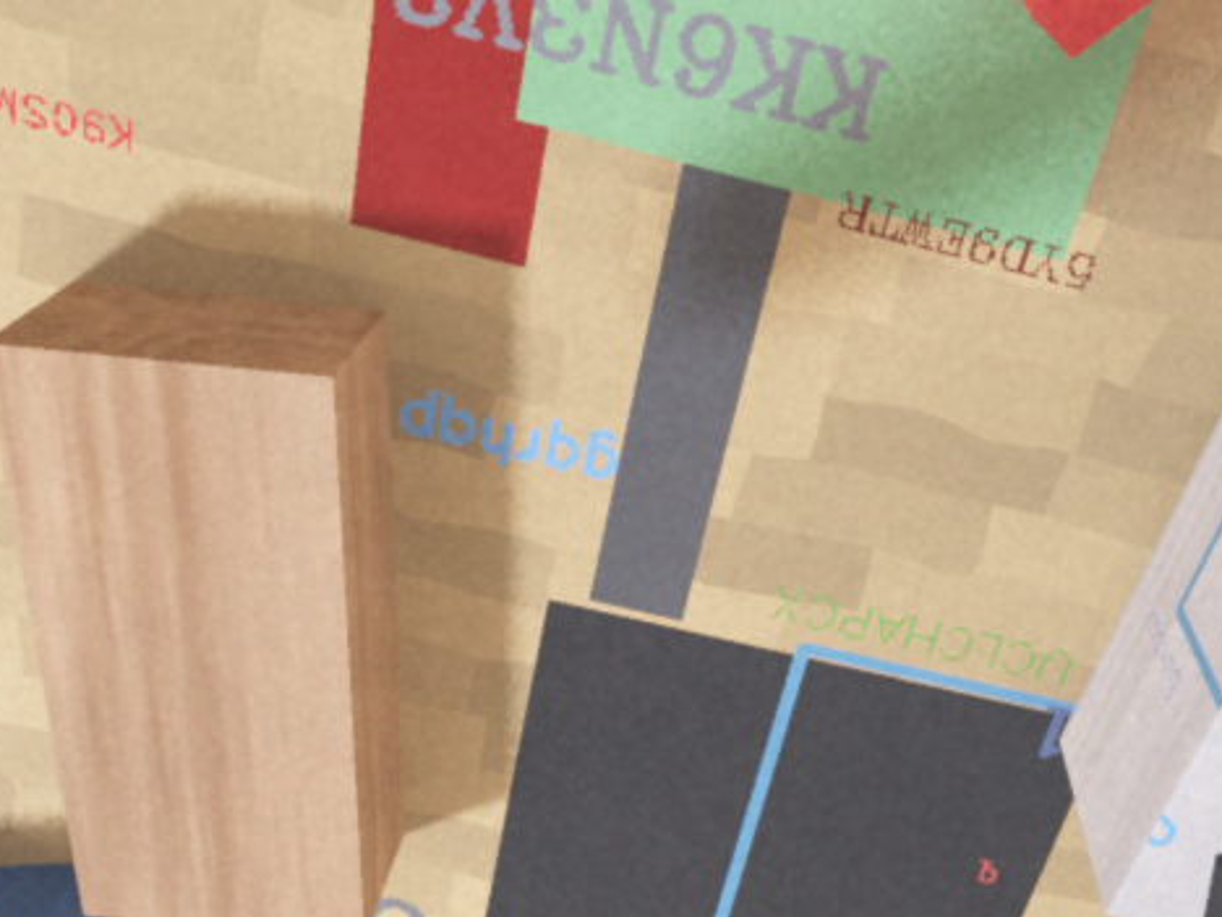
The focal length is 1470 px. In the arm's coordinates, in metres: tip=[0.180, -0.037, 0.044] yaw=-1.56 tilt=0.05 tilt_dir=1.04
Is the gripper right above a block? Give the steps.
Block: at (210, 599)
Going straight down, the gripper lands at: (675, 522)
Error right in the image ≈ -0.049 m
Error up in the image ≈ 0.000 m
Image right, in the arm's axes = (cos(yaw), sin(yaw)) = (cos(-1.56), sin(-1.56)) = (0.011, -1.000)
Image up, in the arm's axes = (-sin(yaw), cos(yaw)) = (1.000, 0.011)
Move = error right × image right + error up × image up = -0.049 × (0.011, -1.000) + 0.000 × (1.000, 0.011) = (-0.001, 0.049) m
Target = tip + move = (0.180, -0.037) + (-0.001, 0.049) = (0.179, 0.012) m
Distance to move = √((-0.001)² + 0.049²) = 0.049 m
Lined up (within 0.02 m)? 0.049 ≥ 0.02, so no
